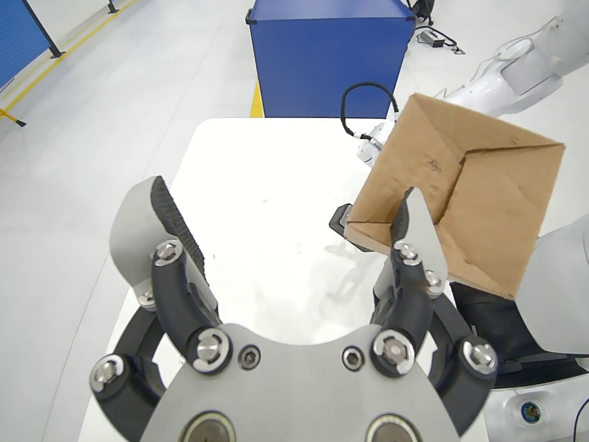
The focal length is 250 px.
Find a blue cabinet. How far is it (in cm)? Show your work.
Position in the image: (330, 55)
Edge pixels: (253, 54), (404, 54)
Apparent span = 404 − 253 = 151 px
True span ≈ 61.9 cm
Depth = focal length × true span ÷ apparent span = 250 × 61.9 ÷ 151 = 102.5 cm
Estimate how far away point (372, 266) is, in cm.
46.3
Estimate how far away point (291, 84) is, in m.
1.09
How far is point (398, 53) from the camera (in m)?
0.99
